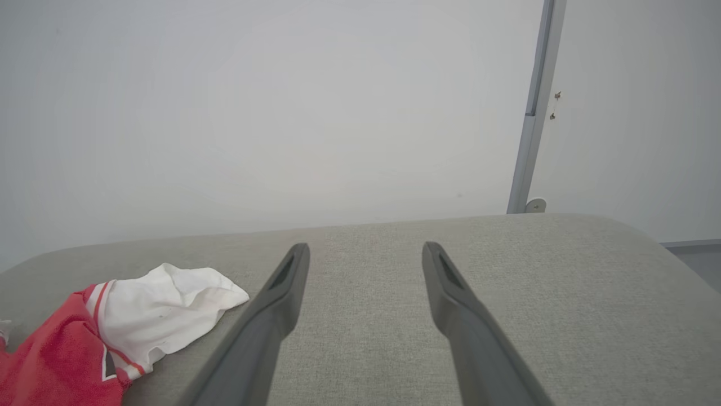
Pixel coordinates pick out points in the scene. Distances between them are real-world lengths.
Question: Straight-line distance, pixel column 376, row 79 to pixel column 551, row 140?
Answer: 401 mm

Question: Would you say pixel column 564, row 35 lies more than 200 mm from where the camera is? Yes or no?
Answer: yes

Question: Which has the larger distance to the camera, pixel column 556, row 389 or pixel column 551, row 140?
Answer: pixel column 551, row 140

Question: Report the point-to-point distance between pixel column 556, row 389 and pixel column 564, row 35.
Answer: 581 mm

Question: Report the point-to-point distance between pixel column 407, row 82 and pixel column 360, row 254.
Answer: 309 mm

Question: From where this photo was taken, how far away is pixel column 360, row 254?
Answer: 363 mm

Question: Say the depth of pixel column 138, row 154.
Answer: 540 mm

